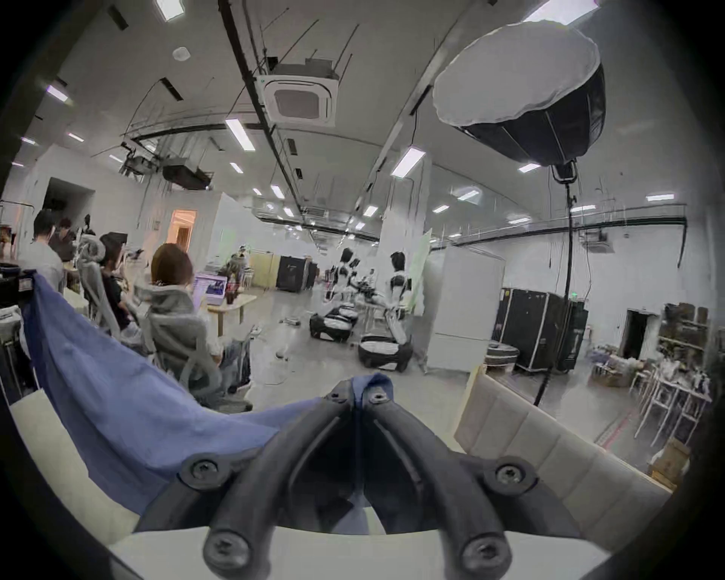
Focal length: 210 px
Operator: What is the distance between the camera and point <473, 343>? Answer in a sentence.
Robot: The depth at point <473, 343> is 2.79 m.
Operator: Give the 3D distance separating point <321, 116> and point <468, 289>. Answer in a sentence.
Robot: distance from point <321, 116> to point <468, 289> is roughly 3.14 m
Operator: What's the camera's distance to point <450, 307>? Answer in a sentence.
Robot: The picture puts point <450, 307> at a depth of 2.75 m.
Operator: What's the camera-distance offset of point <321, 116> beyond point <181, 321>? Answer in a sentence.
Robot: The additional distance from the camera to point <321, 116>, beyond point <181, 321>, is 1.69 m.
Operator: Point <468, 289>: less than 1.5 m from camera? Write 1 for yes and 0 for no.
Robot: 0
